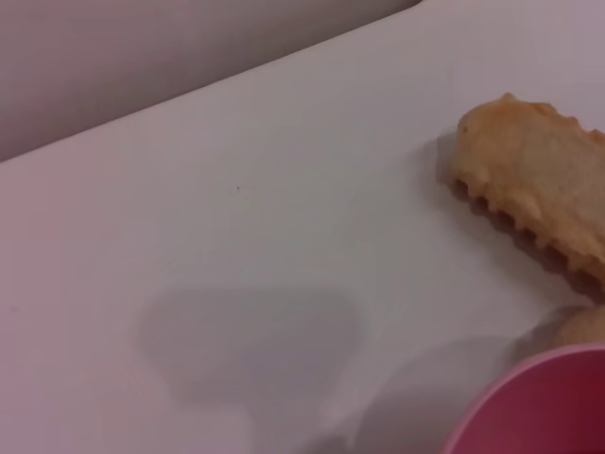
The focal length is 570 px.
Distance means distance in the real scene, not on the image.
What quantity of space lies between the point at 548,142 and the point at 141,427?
0.231m

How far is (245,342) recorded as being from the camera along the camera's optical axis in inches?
10.56

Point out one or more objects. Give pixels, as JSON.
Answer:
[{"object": "pink bowl", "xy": [539, 408]}]

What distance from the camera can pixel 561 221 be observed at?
0.891 feet

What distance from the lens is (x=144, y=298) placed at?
0.912ft

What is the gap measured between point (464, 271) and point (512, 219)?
1.75 inches

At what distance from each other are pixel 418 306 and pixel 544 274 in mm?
69

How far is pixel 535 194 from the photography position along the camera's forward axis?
0.917 ft

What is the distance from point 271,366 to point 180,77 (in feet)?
0.668

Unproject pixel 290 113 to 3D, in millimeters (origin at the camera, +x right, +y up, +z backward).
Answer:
(-3, 71, -350)

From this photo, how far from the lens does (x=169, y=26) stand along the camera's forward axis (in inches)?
13.27

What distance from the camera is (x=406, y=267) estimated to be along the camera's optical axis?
0.294m

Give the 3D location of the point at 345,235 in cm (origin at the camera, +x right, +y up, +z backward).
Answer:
(2.6, -0.3, -30.3)

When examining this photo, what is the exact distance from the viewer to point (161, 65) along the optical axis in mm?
356

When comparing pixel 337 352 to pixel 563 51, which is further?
pixel 563 51

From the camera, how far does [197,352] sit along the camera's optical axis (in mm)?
265

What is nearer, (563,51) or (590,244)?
(590,244)

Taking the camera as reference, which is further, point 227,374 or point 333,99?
point 333,99
